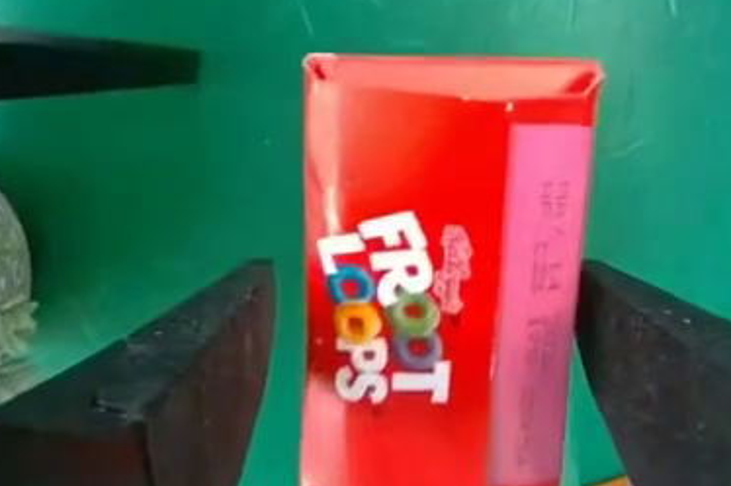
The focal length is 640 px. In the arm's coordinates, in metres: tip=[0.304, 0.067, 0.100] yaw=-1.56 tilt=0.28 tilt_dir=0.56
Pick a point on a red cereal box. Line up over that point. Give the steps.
Red cereal box: at (444, 278)
Going straight down, the gripper lands at: (425, 286)
Offset right in the picture ~ 0.003 m
Offset up in the picture ~ 0.005 m
Picture right, in the arm's axes = (cos(yaw), sin(yaw)) = (cos(-1.56), sin(-1.56)) = (0.011, -1.000)
Picture up, in the arm's axes = (-sin(yaw), cos(yaw)) = (1.000, 0.011)
Move = offset right * picture right + offset up * picture up = 0.003 * (0.011, -1.000) + 0.005 * (1.000, 0.011) = (0.005, -0.003) m
New position = tip + move = (0.304, 0.067) + (0.005, -0.003) = (0.309, 0.064) m
Length of the move = sqrt(0.005**2 + (-0.003)**2) = 0.006 m
Lined up before moving (within 0.02 m)? 0.006 < 0.02, so yes
